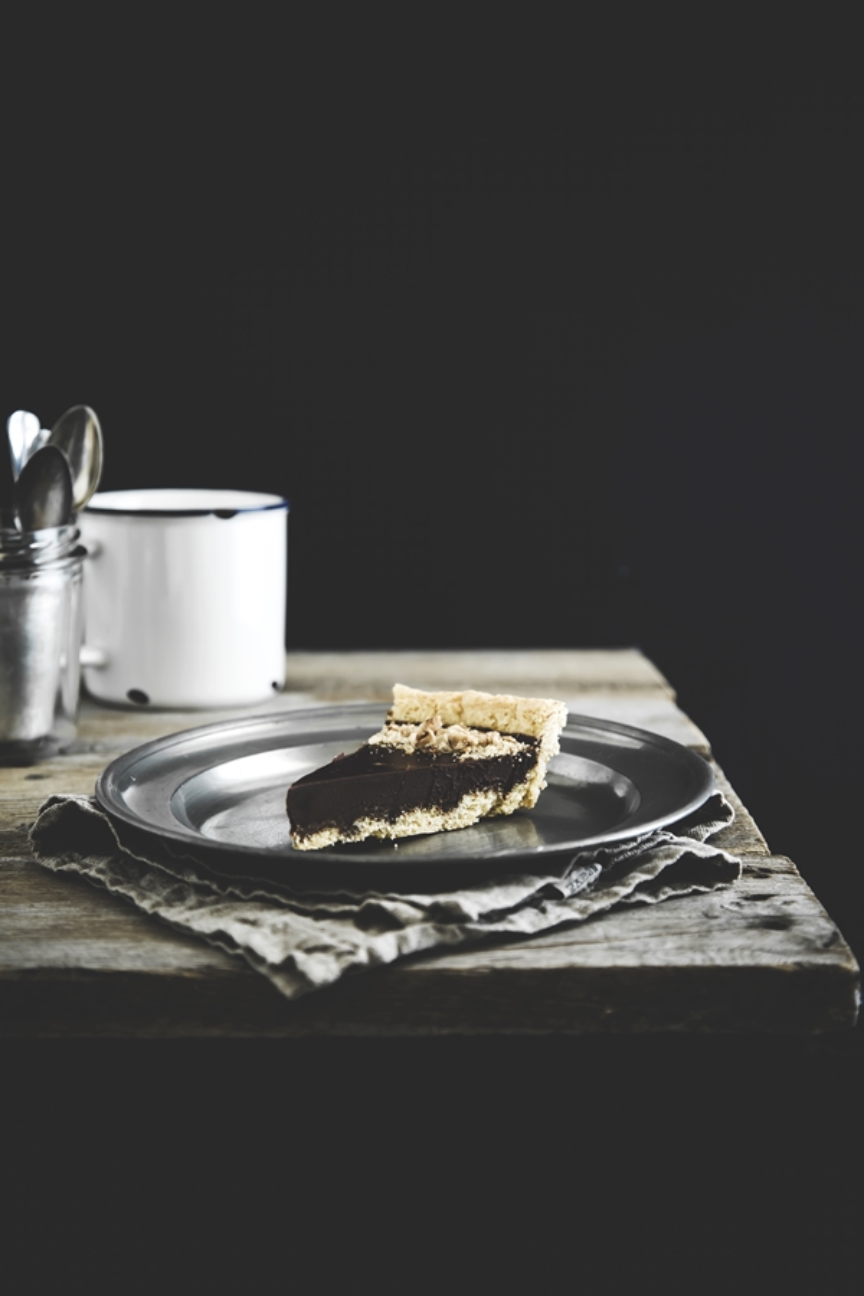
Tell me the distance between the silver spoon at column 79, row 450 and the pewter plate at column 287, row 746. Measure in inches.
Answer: ~7.2in
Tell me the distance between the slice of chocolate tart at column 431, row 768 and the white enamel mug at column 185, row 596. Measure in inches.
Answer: ~8.9in
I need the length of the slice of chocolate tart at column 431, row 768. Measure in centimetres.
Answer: ~11.0cm
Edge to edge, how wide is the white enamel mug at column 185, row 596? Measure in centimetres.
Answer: ~9.4cm
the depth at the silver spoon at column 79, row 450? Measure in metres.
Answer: ~0.889m
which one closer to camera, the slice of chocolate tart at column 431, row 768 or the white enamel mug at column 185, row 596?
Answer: the slice of chocolate tart
